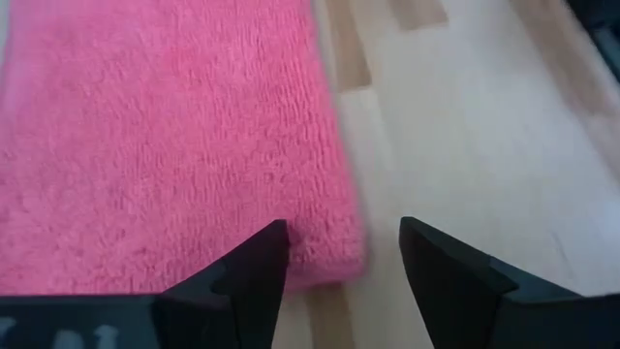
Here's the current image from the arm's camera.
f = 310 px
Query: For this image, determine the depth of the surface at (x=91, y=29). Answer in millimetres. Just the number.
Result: 167
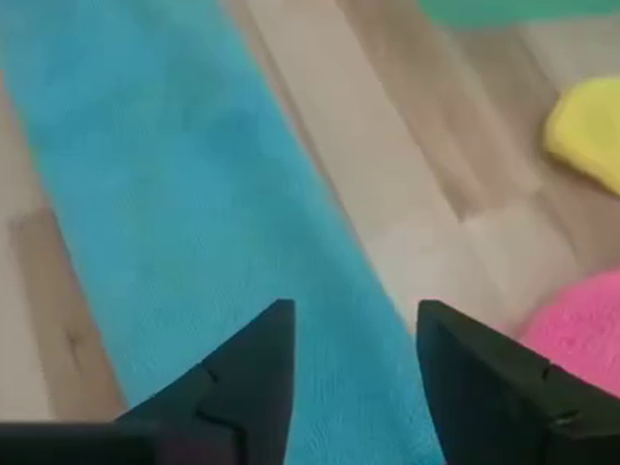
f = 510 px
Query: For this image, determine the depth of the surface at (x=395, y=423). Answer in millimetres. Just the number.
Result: 193
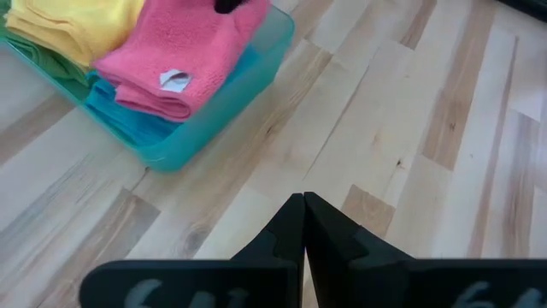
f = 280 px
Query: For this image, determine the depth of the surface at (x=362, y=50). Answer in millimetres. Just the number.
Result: 355
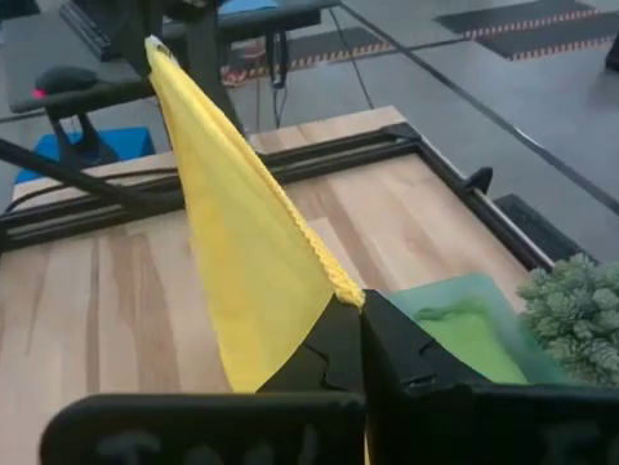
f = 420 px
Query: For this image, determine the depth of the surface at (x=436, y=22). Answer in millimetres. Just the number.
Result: 3712
